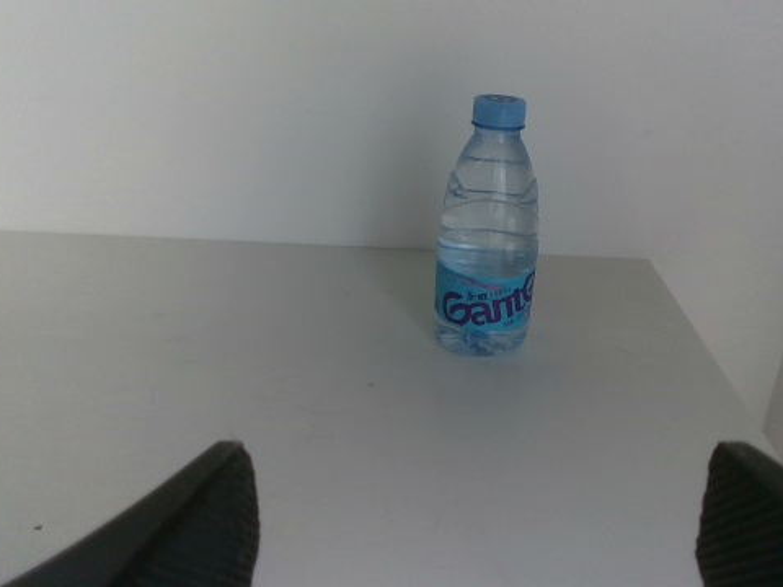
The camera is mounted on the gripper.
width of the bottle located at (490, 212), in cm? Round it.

Approximately 6 centimetres.

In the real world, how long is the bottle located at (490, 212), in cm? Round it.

Approximately 17 centimetres.

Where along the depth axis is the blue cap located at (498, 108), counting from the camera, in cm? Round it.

Approximately 46 centimetres.

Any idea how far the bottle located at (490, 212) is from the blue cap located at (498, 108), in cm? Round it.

Approximately 6 centimetres.

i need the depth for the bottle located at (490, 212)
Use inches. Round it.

Approximately 19 inches.

